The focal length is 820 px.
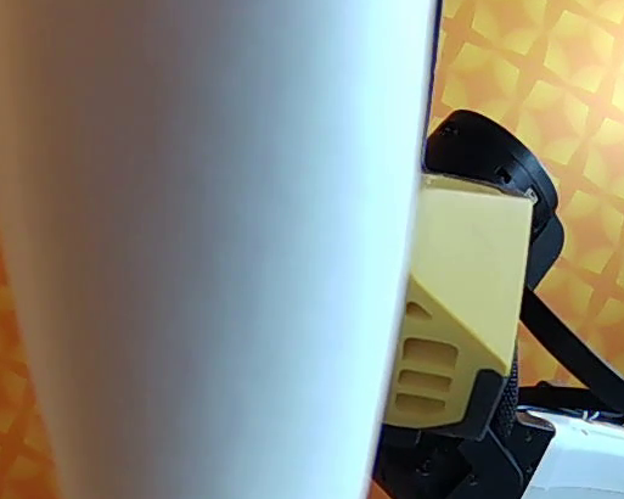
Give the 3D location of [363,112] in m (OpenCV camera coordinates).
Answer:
(0.003, -0.008, 0.046)

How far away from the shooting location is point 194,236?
1.76 inches

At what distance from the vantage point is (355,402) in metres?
0.05

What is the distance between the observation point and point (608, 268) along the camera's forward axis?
28.29 inches

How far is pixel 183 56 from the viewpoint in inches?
1.65

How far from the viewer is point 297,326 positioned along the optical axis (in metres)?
0.05

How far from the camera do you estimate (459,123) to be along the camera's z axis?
11.74 inches

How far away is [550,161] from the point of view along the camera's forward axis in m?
0.71

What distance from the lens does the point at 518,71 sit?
704mm

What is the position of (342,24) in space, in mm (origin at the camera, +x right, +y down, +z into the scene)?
(2, -12, 44)

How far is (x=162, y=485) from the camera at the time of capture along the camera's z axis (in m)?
0.05

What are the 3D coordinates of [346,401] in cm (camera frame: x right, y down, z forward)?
(0.2, 0.9, 5.1)
